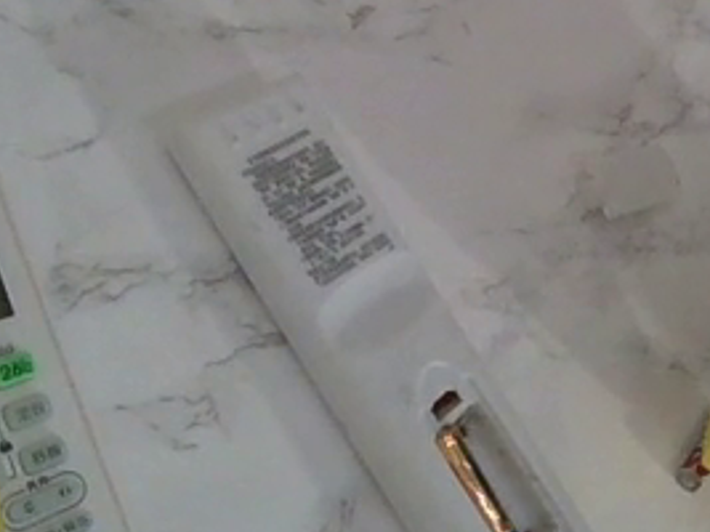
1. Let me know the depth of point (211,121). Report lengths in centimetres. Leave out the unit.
30.3
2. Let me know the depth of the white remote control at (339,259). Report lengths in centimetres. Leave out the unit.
30.5
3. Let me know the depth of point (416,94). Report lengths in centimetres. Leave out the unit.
36.8
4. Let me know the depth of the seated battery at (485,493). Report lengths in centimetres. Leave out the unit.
30.6
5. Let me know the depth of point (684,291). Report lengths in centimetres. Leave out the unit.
41.3
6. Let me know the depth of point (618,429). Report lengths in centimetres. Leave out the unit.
37.0
